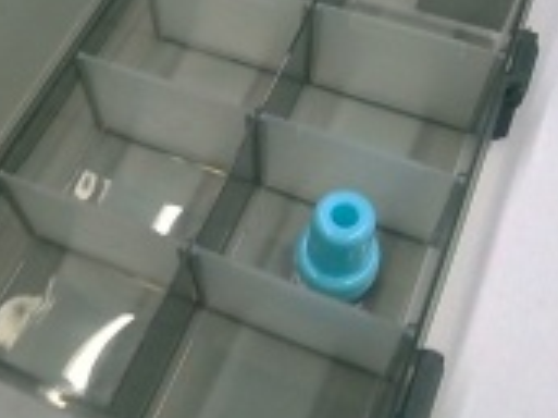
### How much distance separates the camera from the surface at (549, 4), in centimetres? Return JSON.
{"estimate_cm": 29.5}

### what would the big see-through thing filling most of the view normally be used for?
storing and sorting small items

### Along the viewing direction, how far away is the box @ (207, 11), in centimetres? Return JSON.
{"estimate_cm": 25.9}

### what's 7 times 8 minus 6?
50

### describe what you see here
a clear grey plastic organizer with dividers is mostly empty, with one light blue plastic piece standing in one of its compartments.

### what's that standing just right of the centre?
a light blue plastic piece with a hole in the top

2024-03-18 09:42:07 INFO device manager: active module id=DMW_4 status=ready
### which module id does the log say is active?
the active module id is DMW_4.

